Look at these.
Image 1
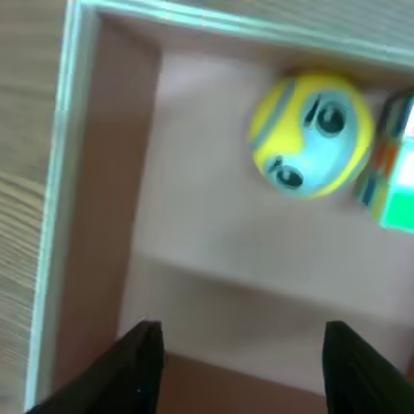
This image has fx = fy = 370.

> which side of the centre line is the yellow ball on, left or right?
Right.
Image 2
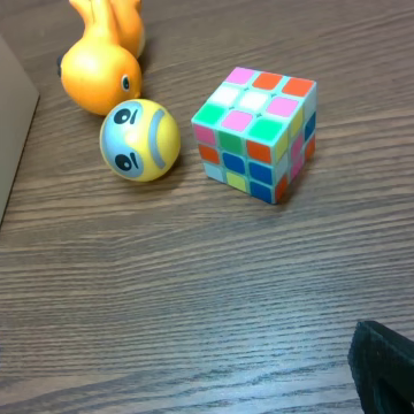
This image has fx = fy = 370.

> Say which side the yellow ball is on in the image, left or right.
Left.
